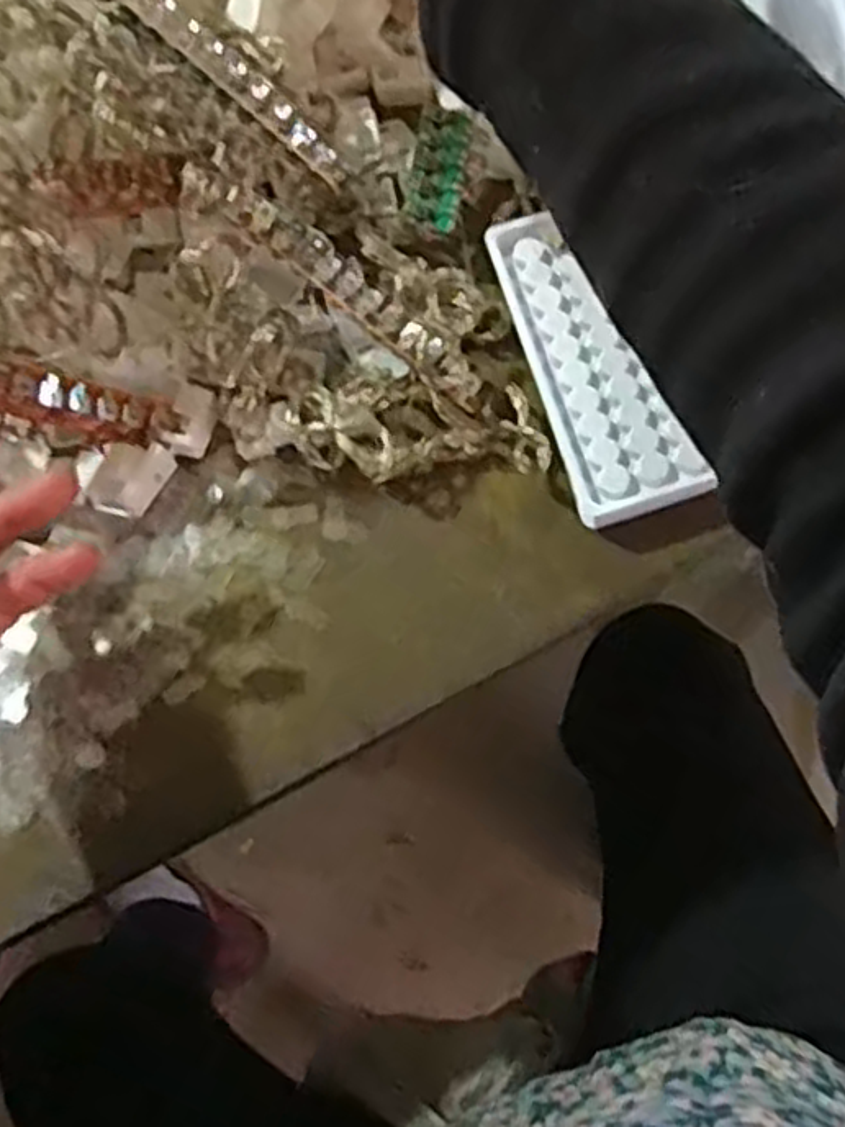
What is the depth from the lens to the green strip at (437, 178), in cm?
41.1
